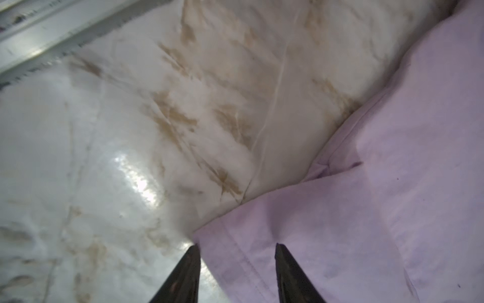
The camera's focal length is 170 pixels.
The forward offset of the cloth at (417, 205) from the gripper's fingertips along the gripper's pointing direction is 3.9 centimetres.
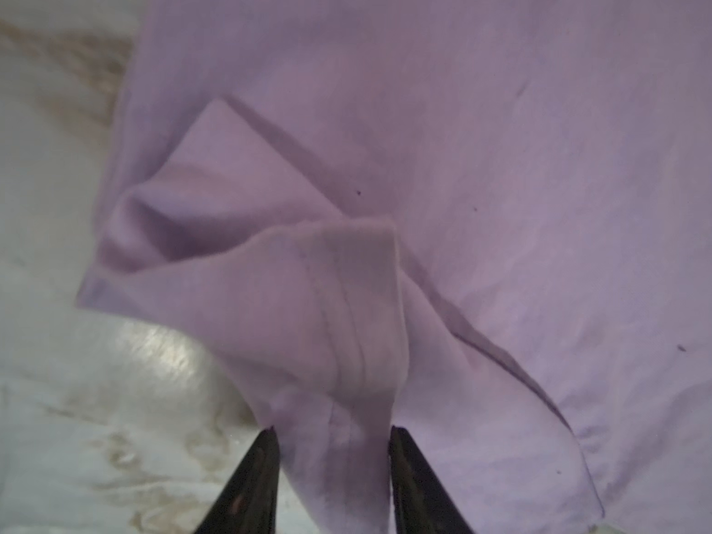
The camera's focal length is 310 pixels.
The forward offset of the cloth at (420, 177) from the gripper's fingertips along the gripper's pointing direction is 3.6 centimetres.
